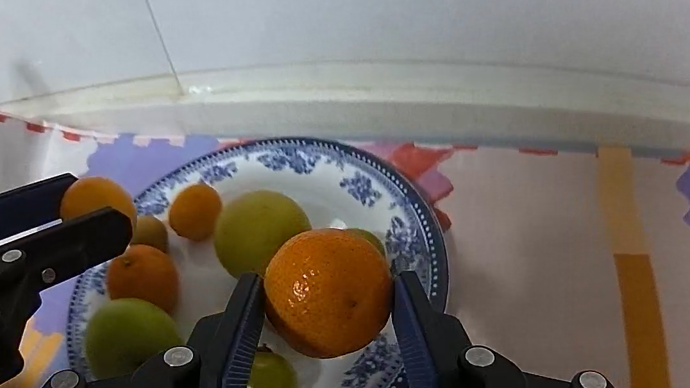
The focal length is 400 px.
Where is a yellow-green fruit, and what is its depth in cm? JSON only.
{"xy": [256, 224], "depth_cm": 18.0}
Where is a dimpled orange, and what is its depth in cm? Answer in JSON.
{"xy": [327, 282], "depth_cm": 10.6}
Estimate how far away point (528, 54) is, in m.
0.207
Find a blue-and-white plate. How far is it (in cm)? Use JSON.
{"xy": [338, 183], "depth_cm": 24.2}
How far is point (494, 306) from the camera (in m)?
0.170
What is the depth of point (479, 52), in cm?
21.7
